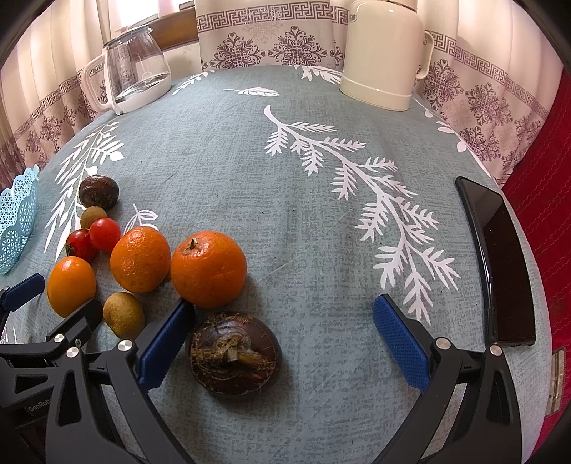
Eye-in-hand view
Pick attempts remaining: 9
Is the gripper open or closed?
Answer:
The gripper is open.
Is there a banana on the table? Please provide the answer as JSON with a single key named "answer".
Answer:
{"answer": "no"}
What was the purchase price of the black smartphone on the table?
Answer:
Cannot be determined from the photo.
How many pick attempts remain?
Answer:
There are 9 pick attempts remaining.
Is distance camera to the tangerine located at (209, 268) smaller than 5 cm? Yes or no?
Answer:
No.
